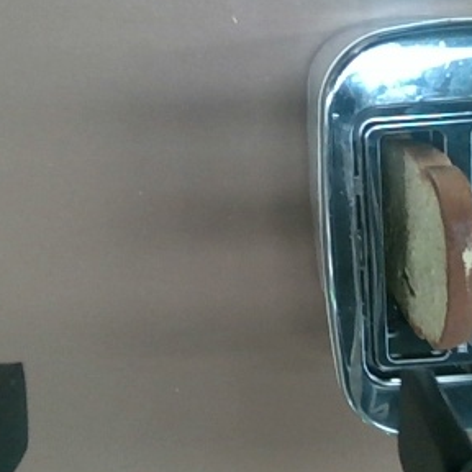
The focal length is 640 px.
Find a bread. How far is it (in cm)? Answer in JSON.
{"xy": [433, 238], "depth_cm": 33.0}
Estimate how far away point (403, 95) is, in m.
0.35
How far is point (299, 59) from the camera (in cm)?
53.0
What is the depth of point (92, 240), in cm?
56.3
